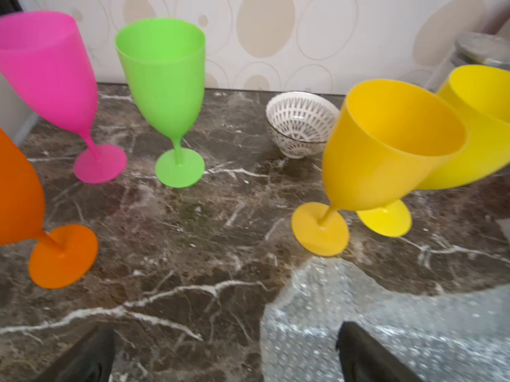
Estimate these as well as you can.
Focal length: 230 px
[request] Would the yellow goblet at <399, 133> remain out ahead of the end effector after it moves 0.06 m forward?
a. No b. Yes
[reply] b
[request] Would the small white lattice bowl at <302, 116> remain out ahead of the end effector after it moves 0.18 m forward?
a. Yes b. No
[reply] a
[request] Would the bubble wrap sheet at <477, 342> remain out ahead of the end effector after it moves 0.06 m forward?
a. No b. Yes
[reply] b
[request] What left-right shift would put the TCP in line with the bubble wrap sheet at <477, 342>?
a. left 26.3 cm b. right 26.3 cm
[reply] b
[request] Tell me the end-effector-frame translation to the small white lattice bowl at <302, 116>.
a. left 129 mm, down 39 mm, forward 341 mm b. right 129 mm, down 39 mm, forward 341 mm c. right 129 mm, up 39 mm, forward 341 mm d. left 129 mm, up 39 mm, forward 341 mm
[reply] c
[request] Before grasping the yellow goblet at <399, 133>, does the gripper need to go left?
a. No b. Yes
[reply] a
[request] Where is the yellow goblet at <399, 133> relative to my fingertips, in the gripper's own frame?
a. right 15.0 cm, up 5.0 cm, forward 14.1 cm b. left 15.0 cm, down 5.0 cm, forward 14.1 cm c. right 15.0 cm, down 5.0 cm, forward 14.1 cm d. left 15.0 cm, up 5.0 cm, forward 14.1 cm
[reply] a
